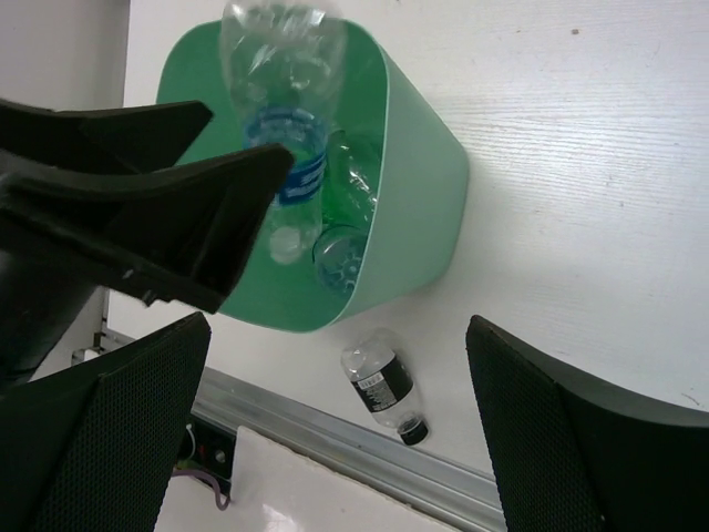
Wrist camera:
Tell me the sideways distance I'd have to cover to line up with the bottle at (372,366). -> Right: 0.025 m
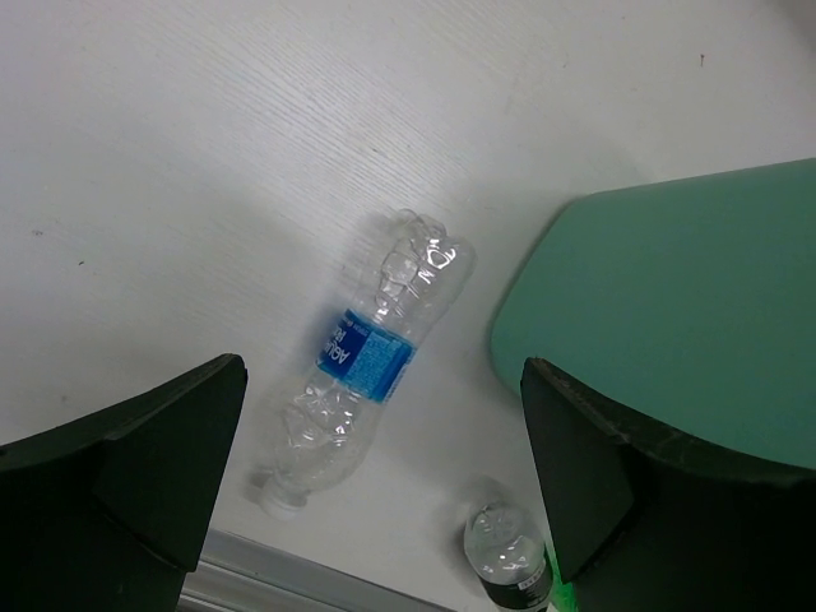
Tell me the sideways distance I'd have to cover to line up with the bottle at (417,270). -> Right: 0.018 m
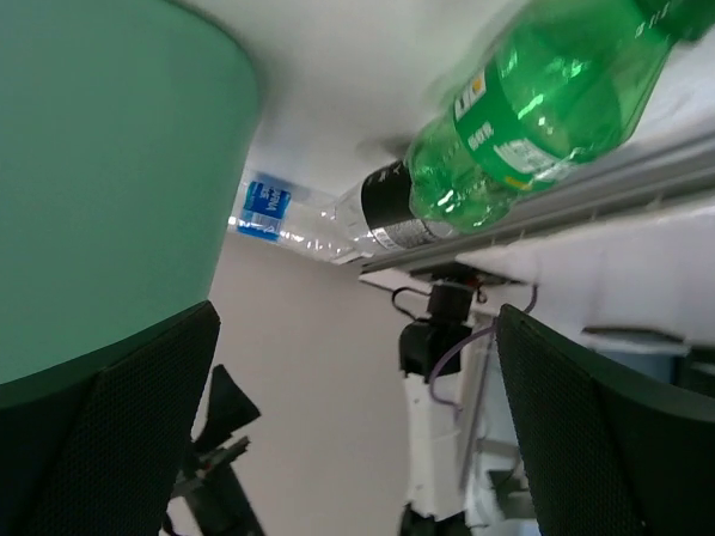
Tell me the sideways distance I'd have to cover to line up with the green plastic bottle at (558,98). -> Right: 0.069 m
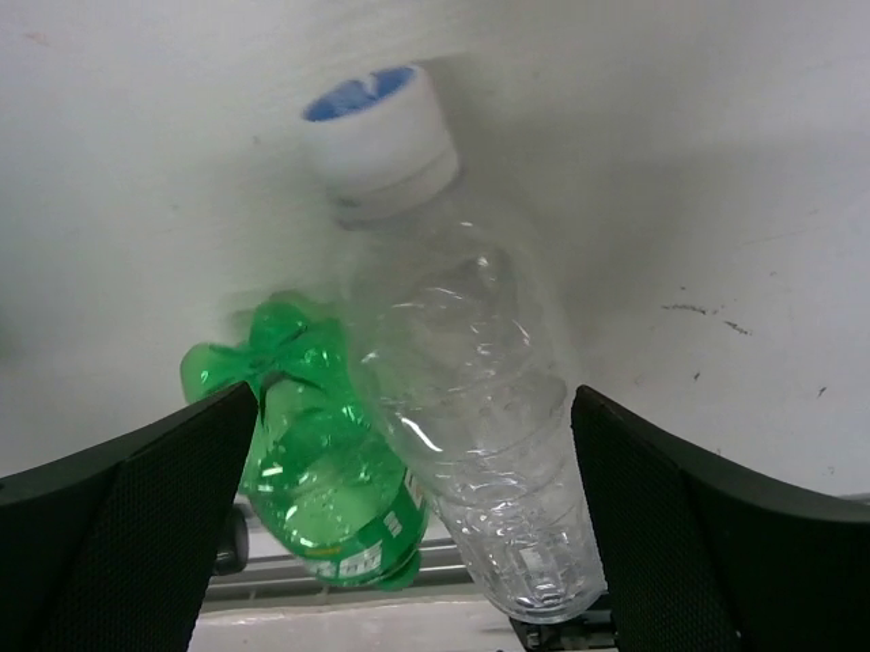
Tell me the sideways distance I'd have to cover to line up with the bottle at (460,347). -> Right: 0.014 m
